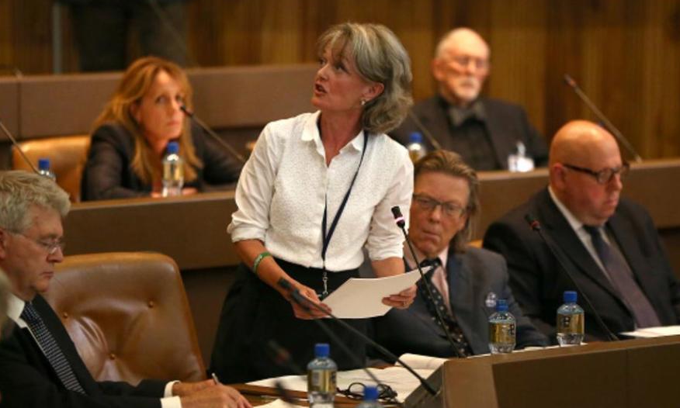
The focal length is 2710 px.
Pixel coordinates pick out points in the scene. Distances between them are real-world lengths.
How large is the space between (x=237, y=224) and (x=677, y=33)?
9.07 m

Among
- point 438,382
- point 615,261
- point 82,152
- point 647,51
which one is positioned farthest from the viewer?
point 647,51

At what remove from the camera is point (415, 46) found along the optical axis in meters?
15.8

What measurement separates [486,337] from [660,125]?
26.8ft

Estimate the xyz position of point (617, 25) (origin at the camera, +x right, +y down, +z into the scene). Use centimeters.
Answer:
(160, -103, 1564)

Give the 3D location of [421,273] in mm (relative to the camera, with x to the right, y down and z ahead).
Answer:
(181, 155, 6054)

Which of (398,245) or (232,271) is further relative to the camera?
(232,271)

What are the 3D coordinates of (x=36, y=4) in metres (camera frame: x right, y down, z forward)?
(-1.69, -1.11, 15.06)

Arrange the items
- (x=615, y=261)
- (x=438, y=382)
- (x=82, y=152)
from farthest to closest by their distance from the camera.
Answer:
(x=82, y=152), (x=615, y=261), (x=438, y=382)

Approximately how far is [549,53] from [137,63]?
217 inches

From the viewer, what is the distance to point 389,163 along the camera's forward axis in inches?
268

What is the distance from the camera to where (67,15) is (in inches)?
594

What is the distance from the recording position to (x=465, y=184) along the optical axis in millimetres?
7745

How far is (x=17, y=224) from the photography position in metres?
5.53

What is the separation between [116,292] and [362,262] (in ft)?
2.34

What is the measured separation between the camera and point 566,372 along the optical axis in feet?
17.5

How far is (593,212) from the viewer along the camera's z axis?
861 centimetres

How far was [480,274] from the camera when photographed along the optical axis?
7776 mm

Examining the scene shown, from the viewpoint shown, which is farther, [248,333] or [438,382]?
[248,333]

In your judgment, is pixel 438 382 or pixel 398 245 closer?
pixel 438 382

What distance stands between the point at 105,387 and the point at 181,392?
259 mm

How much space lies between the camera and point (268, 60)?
616 inches

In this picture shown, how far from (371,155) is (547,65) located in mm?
9329
